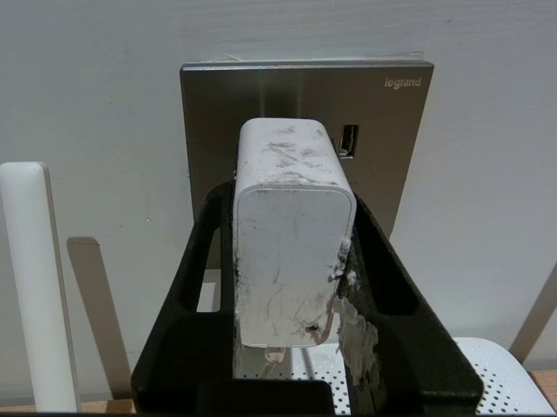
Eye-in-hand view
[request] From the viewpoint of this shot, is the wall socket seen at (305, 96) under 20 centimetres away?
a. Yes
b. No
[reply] a
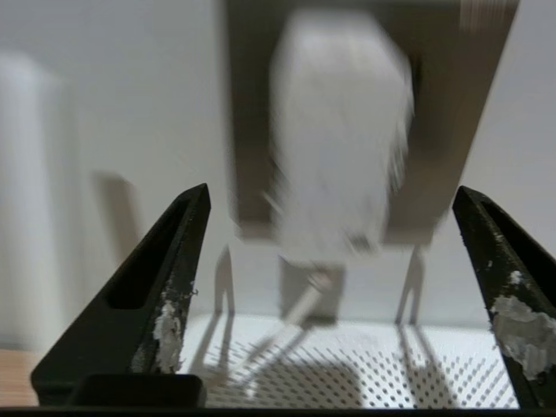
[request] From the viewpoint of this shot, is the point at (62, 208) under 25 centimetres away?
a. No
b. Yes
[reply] b
